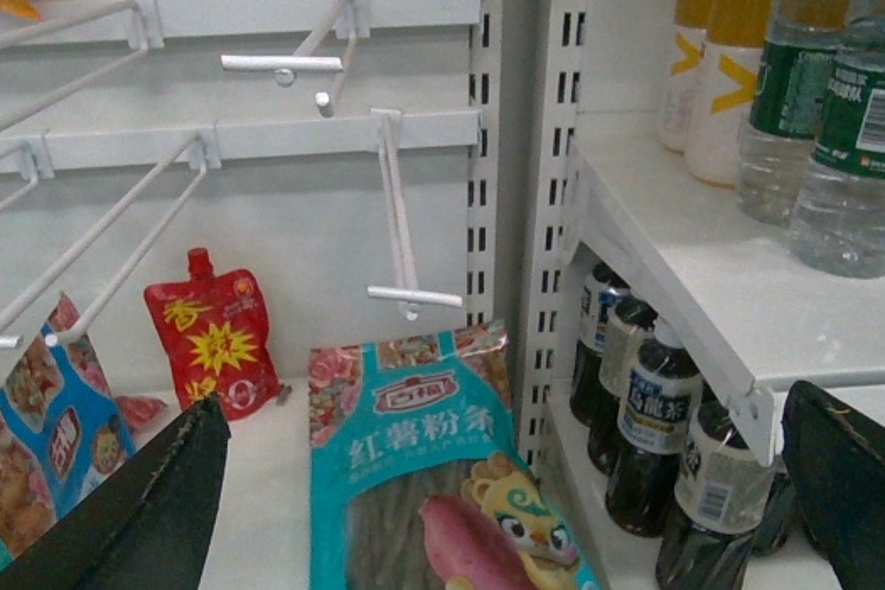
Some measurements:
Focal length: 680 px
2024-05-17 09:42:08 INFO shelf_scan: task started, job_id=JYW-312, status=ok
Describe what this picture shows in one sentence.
Two dark gripper fingers reach toward white store shelving that holds a few food packets, a red spouted pouch and several bottled drinks, with mostly empty metal hooks above.
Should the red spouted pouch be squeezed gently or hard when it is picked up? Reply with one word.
Gently
Am I supposed to move up or down in my camera frame to point at the teal sweet-potato noodle packet at (450, 501)?
down
Would the teal sweet-potato noodle packet at (450, 501) remain out ahead of the end effector after it moves 13 centimetres forward? Reply YES or NO.
YES
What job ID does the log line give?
JYW-312
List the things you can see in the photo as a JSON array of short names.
["teal noodle packet", "red spouted pouch", "blue food packet", "dark drink bottles", "clear water bottles with green labels", "white bottles with yellow caps", "white metal hooks", "white shelves", "black gripper fingers"]
